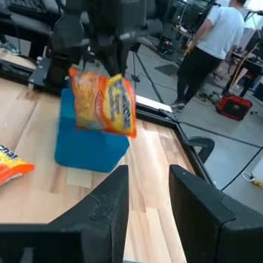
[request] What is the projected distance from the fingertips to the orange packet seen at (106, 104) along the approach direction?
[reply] around 0.244 metres
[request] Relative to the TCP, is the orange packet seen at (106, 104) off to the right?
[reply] no
